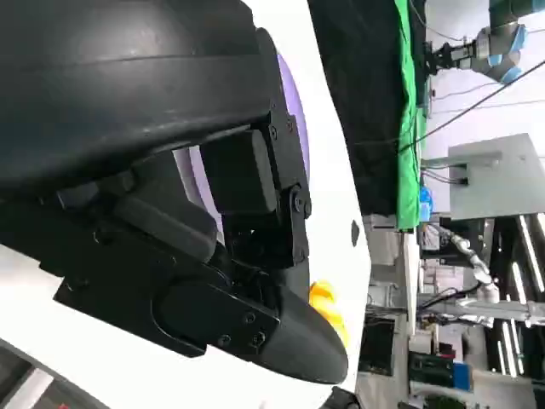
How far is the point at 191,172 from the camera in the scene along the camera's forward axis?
8.65 inches

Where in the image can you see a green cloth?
(411, 102)

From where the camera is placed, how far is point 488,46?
1020mm

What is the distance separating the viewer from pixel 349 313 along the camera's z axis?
2.055 feet
